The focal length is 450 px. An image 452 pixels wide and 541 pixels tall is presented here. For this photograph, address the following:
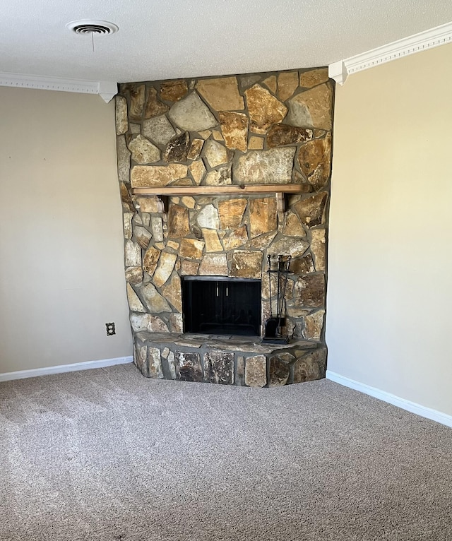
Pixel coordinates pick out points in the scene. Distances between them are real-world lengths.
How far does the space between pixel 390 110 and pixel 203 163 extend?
139 cm

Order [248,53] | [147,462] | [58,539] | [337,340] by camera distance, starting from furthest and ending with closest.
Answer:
[337,340] > [248,53] > [147,462] > [58,539]

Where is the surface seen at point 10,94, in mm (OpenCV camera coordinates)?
(-1595, -1301, 3338)

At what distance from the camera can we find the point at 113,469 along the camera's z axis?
7.59ft

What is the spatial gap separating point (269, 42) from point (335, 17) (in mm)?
469

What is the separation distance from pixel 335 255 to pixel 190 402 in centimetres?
151

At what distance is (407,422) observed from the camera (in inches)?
110

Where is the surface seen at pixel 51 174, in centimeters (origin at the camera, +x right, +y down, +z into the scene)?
(-136, -75, 351)

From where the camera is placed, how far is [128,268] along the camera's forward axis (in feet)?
12.5

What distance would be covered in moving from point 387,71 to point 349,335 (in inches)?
71.9

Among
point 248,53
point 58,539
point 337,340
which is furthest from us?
point 337,340

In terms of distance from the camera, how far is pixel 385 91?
9.62 ft

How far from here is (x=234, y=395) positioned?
3.22 meters

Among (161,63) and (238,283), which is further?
(238,283)

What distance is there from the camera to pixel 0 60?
2.96m

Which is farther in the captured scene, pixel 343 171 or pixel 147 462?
pixel 343 171

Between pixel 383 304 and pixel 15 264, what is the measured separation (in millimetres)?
2757

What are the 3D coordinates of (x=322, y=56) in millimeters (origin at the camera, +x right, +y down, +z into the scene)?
(639, -1421, 2984)

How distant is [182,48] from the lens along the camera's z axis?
110 inches

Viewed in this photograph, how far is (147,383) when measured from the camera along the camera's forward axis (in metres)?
3.44

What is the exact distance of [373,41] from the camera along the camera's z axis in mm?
2730

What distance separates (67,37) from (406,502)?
9.83ft
